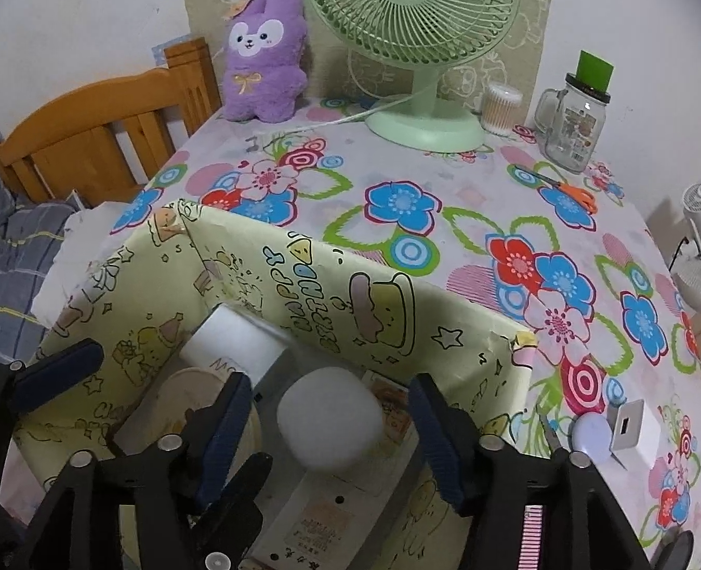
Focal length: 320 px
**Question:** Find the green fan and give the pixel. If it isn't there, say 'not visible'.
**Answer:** x=421, y=36

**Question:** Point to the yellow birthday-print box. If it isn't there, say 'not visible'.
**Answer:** x=384, y=306

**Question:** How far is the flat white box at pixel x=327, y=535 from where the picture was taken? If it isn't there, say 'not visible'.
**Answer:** about 0.117 m

